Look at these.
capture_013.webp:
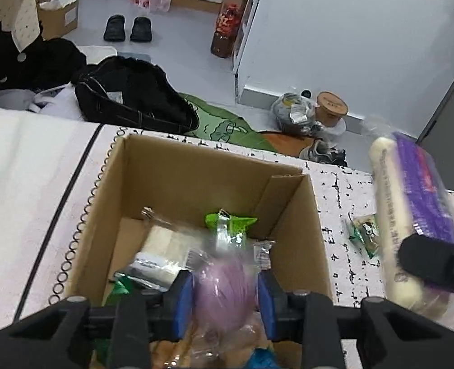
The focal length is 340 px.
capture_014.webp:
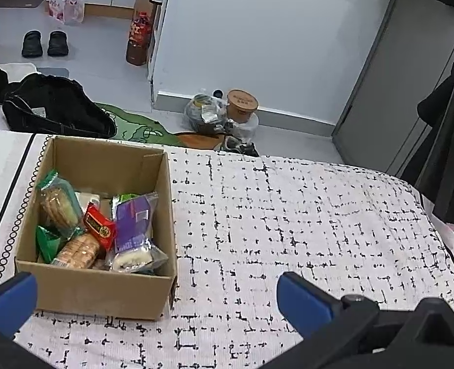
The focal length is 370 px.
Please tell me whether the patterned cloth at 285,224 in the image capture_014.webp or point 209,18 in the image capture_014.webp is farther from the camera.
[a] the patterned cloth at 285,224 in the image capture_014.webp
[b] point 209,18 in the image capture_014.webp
b
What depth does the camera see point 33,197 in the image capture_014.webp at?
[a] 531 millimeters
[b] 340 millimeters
b
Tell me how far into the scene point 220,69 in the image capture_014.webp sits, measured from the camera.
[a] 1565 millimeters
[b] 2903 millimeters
a
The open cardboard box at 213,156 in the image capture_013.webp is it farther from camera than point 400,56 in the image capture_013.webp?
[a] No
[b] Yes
a
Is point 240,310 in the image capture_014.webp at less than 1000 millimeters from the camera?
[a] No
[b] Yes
b
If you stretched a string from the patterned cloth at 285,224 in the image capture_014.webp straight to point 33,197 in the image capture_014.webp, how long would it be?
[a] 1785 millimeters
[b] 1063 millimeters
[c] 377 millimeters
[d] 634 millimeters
c
